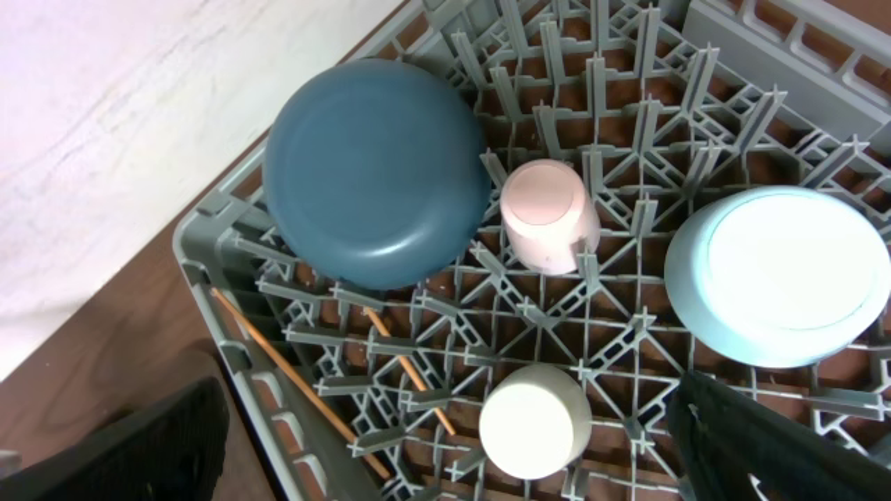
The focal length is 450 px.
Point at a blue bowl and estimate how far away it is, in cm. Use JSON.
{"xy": [376, 178], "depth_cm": 35.1}
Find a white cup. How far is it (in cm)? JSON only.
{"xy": [536, 411], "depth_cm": 27.3}
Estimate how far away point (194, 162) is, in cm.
53.5
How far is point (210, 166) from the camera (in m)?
0.551
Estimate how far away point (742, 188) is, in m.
0.346
